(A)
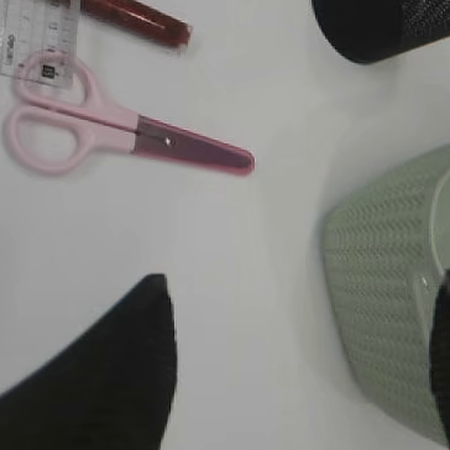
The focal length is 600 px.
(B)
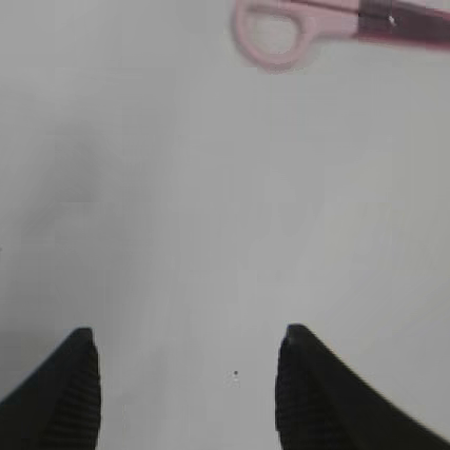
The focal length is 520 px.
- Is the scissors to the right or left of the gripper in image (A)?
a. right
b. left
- b.
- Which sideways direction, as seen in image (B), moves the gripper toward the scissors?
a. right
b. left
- a.
